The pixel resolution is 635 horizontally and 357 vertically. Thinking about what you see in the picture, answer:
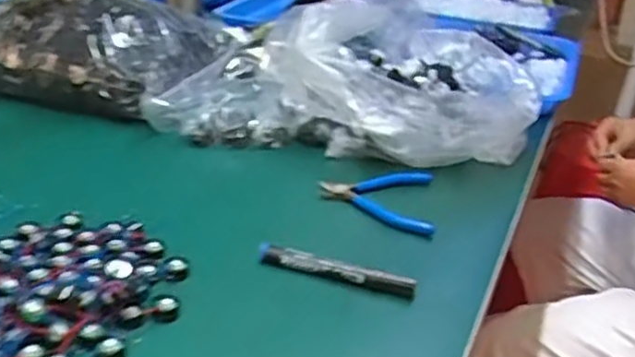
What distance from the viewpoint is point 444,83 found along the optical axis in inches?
32.53

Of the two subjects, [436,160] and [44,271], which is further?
[436,160]

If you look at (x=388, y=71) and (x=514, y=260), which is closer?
(x=388, y=71)

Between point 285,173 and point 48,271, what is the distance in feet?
1.061

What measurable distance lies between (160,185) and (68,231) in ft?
0.709

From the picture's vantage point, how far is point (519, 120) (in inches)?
32.19

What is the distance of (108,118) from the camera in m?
0.824

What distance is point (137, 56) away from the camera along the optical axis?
31.98 inches

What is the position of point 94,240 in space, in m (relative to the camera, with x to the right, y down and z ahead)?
(-0.186, 0.052, 0.576)

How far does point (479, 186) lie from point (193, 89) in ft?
1.170

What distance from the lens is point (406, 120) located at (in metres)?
0.731

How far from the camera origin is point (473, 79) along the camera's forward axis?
0.920 meters

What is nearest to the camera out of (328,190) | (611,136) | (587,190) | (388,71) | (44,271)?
(44,271)

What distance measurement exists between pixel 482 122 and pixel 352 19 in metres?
0.200

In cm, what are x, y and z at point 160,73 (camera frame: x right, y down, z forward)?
(-18.7, -12.5, 81.5)

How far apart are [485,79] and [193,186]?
0.410m

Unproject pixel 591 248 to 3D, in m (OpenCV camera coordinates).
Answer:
(0.476, 0.122, 1.193)

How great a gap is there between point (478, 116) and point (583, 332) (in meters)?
0.341

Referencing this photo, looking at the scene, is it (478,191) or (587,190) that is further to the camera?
(587,190)

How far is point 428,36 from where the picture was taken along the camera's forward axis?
948 mm

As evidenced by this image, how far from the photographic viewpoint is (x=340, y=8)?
0.786 metres

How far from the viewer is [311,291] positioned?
0.559 metres

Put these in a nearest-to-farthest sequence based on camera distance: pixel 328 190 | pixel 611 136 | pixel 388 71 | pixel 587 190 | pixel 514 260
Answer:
pixel 328 190 → pixel 388 71 → pixel 611 136 → pixel 514 260 → pixel 587 190
